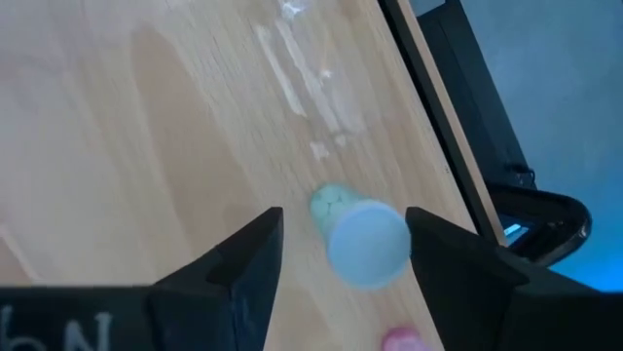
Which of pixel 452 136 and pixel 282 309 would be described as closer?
pixel 282 309

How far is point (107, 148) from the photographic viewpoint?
0.140m

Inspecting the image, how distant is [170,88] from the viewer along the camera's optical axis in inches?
5.53

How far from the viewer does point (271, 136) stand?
0.148 m

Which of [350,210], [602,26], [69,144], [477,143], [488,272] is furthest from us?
[602,26]

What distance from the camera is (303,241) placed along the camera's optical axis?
0.508 ft

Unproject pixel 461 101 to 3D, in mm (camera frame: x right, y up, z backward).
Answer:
(276, 132, -576)

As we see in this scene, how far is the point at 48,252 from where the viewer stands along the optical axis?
14.2 centimetres

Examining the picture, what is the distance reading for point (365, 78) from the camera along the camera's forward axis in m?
0.149

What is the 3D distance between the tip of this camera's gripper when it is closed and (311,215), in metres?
0.046

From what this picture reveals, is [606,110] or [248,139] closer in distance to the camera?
[248,139]

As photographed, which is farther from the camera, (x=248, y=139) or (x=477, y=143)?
(x=477, y=143)

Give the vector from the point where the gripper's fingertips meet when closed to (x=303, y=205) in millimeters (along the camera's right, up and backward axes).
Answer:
(-14, 4, -44)

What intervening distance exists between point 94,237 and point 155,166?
0.140 feet

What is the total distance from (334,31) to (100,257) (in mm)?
149

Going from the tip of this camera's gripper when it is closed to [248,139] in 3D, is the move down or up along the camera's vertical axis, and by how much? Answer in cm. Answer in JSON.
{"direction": "up", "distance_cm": 3.4}

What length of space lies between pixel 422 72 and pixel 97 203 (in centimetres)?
17.5

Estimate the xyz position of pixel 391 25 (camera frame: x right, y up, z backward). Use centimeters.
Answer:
(4.1, 7.5, -16.0)

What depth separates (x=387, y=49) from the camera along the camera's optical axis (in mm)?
148

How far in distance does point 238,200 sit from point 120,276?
2.57 inches

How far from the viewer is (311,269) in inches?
6.18

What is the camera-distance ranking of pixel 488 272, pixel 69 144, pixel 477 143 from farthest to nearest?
pixel 477 143 → pixel 69 144 → pixel 488 272

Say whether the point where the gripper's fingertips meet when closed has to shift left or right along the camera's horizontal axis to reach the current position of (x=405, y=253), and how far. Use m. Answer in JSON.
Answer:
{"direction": "right", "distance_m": 0.018}

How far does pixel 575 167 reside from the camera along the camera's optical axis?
3.896 ft

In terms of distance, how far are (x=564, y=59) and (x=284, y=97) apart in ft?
4.572

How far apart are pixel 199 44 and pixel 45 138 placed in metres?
0.078

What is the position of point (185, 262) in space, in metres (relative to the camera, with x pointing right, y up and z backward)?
(-0.059, -0.042, -0.149)
